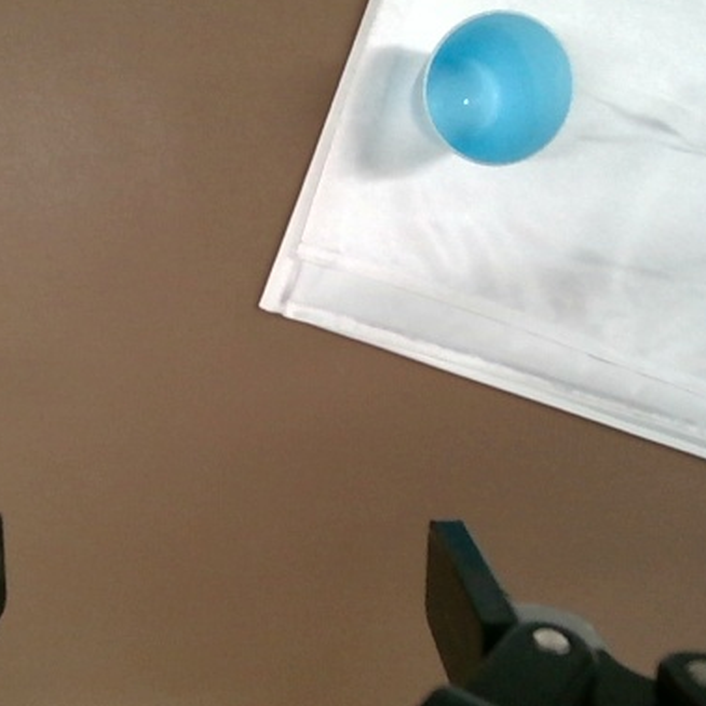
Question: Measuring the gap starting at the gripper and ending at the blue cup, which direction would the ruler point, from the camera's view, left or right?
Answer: right

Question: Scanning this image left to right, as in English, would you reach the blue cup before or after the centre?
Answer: after

